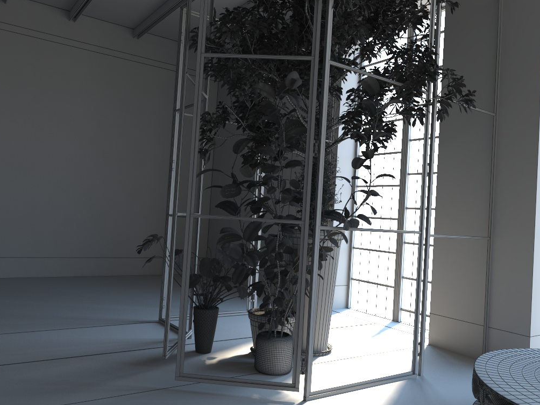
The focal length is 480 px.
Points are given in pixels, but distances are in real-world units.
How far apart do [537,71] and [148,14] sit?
5.89 m

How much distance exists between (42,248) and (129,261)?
144 centimetres

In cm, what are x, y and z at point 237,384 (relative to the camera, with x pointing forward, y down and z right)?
(313, 119, -21)

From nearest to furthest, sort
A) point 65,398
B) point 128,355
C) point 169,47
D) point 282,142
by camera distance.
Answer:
point 65,398, point 282,142, point 128,355, point 169,47

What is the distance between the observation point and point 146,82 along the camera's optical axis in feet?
27.9

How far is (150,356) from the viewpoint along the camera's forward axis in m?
3.86

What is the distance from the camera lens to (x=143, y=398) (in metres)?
2.99

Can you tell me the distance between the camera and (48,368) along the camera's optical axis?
3415 mm

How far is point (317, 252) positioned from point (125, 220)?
19.3 feet

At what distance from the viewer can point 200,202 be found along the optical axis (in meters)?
4.42

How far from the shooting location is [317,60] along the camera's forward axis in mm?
3165

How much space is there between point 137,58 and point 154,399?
22.3 feet

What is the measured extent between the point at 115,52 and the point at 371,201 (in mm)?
5109

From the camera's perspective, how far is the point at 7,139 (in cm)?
727

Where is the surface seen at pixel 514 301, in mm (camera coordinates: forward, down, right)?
(4149, 858, 2120)

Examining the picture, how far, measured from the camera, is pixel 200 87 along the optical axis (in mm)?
3239

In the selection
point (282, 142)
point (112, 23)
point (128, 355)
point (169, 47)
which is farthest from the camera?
point (169, 47)

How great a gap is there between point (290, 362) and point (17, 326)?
8.86 feet

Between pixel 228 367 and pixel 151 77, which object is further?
pixel 151 77

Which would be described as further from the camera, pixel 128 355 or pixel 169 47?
pixel 169 47

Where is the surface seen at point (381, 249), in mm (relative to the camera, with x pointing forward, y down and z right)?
(6150, 602, 1437)

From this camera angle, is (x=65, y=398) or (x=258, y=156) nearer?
(x=65, y=398)

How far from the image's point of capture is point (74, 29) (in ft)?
25.6
